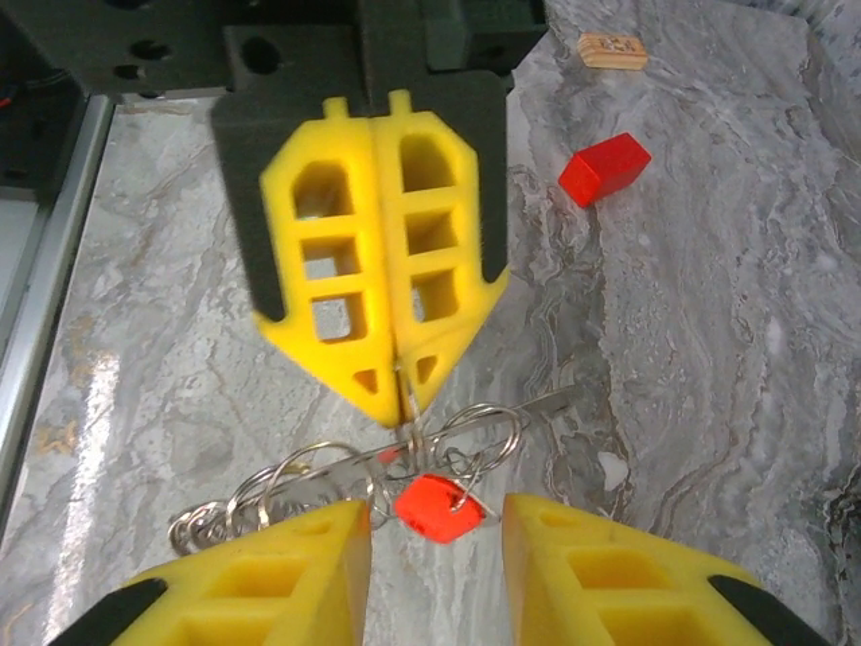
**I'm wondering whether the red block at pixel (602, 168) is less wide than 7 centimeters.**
Yes

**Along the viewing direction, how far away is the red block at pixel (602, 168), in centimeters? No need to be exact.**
37 centimeters

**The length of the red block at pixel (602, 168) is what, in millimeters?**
67 millimeters

